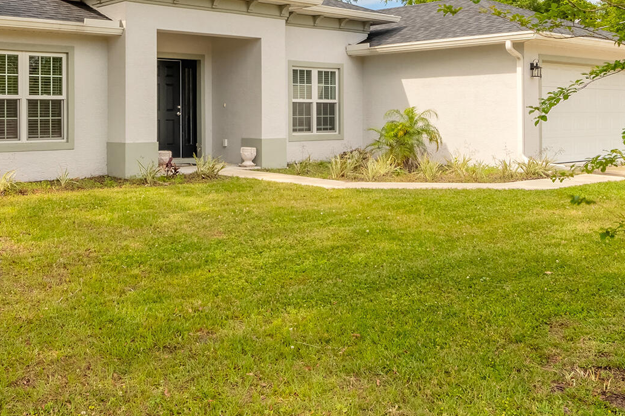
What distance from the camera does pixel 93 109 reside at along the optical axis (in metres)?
11.5

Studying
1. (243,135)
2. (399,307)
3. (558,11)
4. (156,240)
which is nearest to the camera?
(558,11)

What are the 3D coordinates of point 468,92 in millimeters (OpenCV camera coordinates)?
(3301, -2583, 13600)

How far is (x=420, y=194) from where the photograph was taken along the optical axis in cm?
1056

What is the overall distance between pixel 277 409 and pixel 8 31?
9.17 meters

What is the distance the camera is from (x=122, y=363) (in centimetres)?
402

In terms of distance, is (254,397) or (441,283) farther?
(441,283)

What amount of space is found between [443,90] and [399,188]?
3.94 metres

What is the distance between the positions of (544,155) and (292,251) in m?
8.59

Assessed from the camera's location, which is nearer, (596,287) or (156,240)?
(596,287)

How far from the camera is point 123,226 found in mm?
7795

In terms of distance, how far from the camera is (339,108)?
1496cm

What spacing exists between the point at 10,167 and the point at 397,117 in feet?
27.6

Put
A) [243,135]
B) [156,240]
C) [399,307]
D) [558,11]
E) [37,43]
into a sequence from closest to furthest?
[558,11] → [399,307] → [156,240] → [37,43] → [243,135]

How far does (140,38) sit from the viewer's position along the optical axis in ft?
36.5

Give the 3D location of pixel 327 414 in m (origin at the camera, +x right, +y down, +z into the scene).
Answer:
(0.06, 1.01, 3.45)

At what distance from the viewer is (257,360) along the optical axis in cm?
410

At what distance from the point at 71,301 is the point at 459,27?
36.2 ft

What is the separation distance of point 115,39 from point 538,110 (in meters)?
9.38

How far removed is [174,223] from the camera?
315 inches

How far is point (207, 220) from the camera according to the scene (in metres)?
8.19

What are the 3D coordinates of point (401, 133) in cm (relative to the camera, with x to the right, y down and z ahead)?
(186, -168, 1362)

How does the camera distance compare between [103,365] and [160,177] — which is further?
[160,177]
